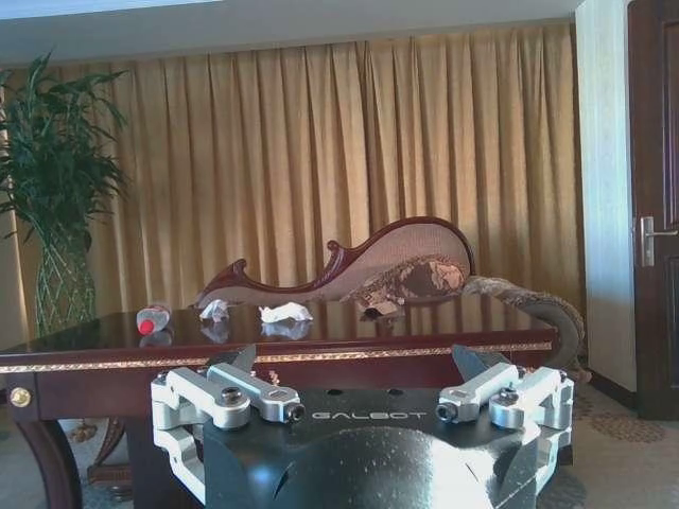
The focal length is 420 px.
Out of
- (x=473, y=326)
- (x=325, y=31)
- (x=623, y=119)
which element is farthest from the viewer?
(x=325, y=31)

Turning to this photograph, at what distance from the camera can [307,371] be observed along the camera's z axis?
2.802ft

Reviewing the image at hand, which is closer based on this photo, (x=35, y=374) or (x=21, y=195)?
(x=35, y=374)

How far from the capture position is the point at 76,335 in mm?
1031

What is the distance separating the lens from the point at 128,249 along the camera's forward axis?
3.071 metres

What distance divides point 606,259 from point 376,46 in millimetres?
2042

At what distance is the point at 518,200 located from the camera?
9.656 ft

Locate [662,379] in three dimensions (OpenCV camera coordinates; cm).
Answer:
(159.3, 59.8, 200.0)

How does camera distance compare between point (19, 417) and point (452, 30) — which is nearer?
point (19, 417)

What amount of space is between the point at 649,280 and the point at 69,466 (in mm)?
2418

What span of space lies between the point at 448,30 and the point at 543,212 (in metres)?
1.445

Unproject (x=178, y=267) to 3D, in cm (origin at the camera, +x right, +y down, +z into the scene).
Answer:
(-115.7, 8.3, 306.9)

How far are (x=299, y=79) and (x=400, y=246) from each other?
1.469m

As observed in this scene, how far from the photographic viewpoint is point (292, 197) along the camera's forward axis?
3.000 m

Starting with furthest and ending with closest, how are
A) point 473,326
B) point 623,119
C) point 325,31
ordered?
point 325,31, point 623,119, point 473,326

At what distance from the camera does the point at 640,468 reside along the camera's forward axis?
1.640 meters

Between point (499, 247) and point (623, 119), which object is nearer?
point (623, 119)

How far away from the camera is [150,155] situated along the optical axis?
3.022 meters

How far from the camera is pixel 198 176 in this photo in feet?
9.899

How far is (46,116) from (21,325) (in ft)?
5.292

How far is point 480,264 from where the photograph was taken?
2.981 metres

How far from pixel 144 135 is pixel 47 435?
2.557 meters

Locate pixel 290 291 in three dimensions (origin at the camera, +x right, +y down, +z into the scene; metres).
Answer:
(-0.264, 0.204, 2.454)
